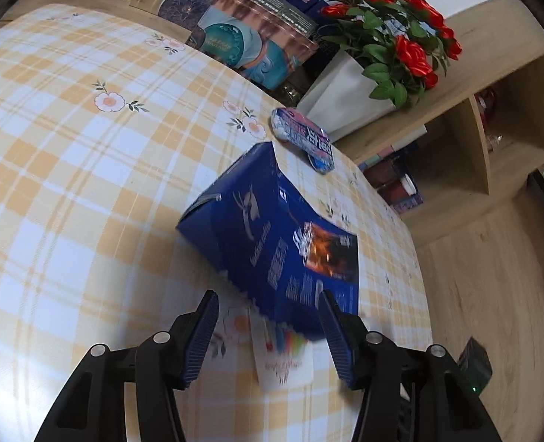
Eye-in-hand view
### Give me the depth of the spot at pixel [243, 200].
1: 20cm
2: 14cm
2

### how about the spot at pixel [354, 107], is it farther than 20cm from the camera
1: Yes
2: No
1

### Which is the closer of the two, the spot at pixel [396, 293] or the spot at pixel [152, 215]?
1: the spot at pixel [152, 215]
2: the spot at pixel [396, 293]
1

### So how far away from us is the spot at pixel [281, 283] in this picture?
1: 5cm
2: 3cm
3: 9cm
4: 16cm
4

